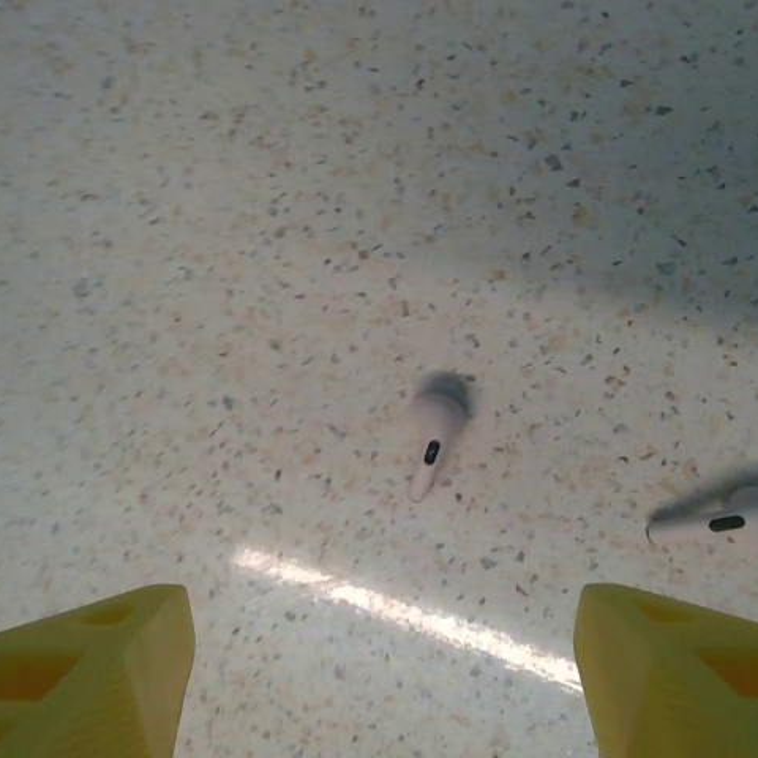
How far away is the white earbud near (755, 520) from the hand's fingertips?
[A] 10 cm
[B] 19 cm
[A]
